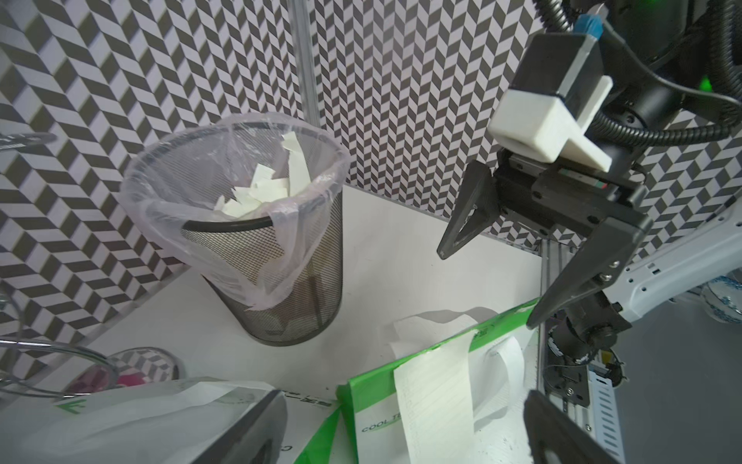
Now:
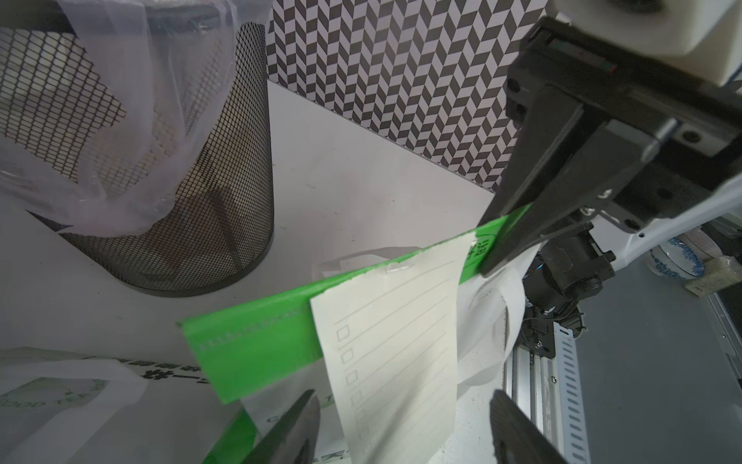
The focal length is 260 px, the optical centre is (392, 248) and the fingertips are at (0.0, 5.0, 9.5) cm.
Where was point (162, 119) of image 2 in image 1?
[295, 250]
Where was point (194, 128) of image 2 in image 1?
[309, 251]
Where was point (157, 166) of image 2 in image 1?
[290, 273]
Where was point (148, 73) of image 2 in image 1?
[295, 233]
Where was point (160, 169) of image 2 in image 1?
[291, 274]
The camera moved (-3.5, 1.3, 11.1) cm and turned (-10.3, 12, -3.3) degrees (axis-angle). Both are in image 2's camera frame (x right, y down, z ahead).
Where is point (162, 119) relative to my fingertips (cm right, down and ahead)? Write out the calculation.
In image 1: (295, 250)
Lens distortion: small, but non-square pixels can throw off triangulation
Depth ~ 14.5 cm
Right of the camera ~ -13.0 cm
Down from the camera ~ -6.8 cm
Offset = (right, down, depth) - fingertips = (-13.0, -6.8, 14.5) - (0.0, 5.0, 9.5) = (-13.0, -11.8, 5.0) cm
Between the fingers? no
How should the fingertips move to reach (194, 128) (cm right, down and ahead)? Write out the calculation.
In image 1: (309, 251)
Lens distortion: small, but non-square pixels can throw off triangulation
Depth ~ 16.1 cm
Right of the camera ~ -12.4 cm
Down from the camera ~ -7.1 cm
Offset = (right, down, depth) - fingertips = (-12.4, -7.1, 16.1) - (0.0, 5.0, 9.5) = (-12.4, -12.1, 6.6) cm
Between the fingers? no
